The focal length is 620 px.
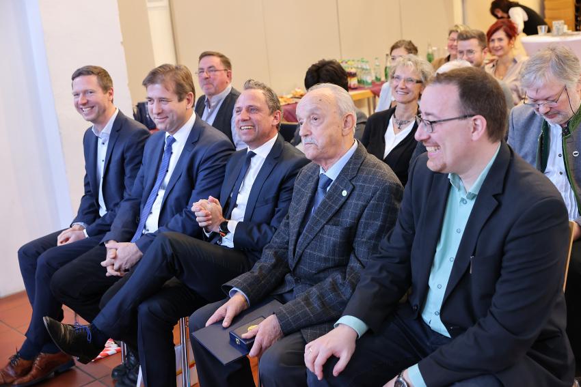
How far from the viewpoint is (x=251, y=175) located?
2.94m

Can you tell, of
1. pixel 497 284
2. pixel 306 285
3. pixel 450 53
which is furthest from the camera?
pixel 450 53

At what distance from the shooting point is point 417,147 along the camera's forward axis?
3.03m

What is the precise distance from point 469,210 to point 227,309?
0.99 meters

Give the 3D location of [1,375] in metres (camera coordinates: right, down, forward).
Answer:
(-1.46, 0.92, 3.14)

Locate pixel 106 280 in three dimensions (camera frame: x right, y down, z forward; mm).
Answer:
(-911, 433, 3072)

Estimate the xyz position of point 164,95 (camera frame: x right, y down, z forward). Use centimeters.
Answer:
(-64, -50, 317)

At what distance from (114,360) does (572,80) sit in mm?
2610

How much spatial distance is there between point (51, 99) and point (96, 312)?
1.82m

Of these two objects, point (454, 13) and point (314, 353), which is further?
point (454, 13)

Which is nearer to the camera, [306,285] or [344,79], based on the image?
[306,285]

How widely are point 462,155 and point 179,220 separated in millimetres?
1626

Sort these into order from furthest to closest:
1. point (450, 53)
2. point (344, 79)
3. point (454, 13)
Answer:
point (454, 13) → point (450, 53) → point (344, 79)

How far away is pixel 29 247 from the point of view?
3.51 meters

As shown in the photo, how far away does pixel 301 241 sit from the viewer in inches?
91.9

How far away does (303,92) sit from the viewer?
22.9 feet

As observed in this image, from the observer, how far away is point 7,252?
14.7 feet

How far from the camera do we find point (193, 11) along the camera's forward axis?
6242mm

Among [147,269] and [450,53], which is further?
[450,53]

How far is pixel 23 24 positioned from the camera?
4312mm

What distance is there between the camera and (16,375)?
312cm

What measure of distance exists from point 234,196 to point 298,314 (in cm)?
95

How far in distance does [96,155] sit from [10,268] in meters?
1.45
